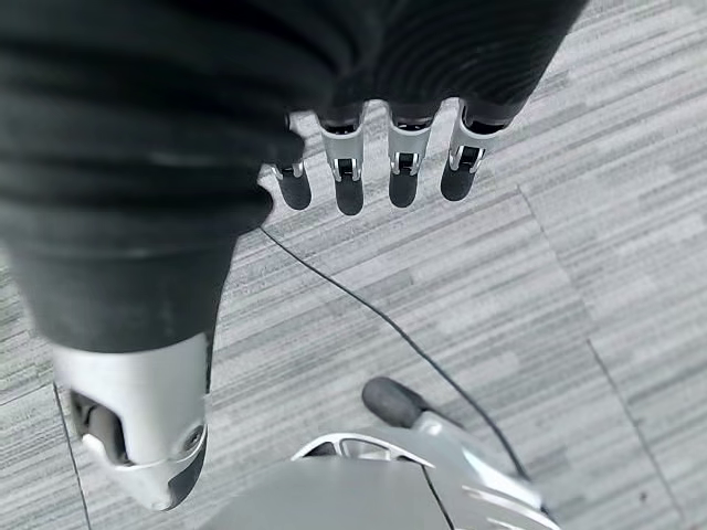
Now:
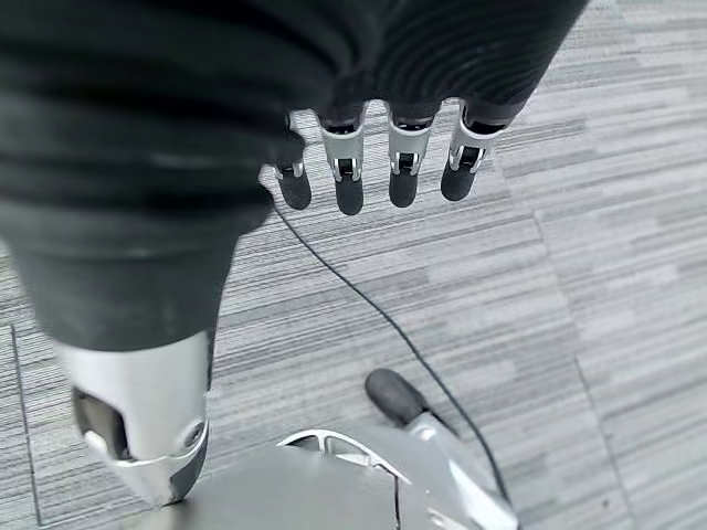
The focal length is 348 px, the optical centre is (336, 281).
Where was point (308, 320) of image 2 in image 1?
[300, 341]
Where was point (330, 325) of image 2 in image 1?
[321, 342]
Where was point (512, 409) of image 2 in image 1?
[520, 403]
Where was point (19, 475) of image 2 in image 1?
[75, 510]
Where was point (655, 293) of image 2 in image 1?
[678, 251]
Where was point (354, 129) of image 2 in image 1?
on the gripper
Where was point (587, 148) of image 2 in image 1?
[572, 105]
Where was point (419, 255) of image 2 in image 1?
[399, 258]
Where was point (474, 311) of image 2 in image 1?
[465, 306]
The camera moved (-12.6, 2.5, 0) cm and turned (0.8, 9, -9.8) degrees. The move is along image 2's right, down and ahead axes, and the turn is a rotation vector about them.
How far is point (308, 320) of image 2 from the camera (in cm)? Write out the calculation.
In image 1: (300, 341)
Lens distortion: small
Without the rotation = (300, 341) rotated by (-0.8, -9, 9.8) degrees = (233, 336)
Disparity in x = 233 - 308 = -75 px
Pixels from centre = 233 - 336 = -103 px
Depth = (focal length * move right - pixels from centre * move ahead) / disparity = (348 * (-12.6) - (-103) * 0) / (-75) = (-4384.8 - 0) / (-75) = -4384.8 / (-75) = 58.5 cm
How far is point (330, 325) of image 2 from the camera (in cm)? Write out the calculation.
In image 1: (321, 342)
Lens distortion: small
Without the rotation = (321, 342) rotated by (-0.8, -9, 9.8) degrees = (255, 340)
Disparity in x = 255 - 330 = -75 px
Pixels from centre = 255 - 336 = -81 px
Depth = (focal length * move right - pixels from centre * move ahead) / disparity = (348 * (-12.6) - (-81) * 0) / (-75) = (-4384.8 - 0) / (-75) = -4384.8 / (-75) = 58.5 cm
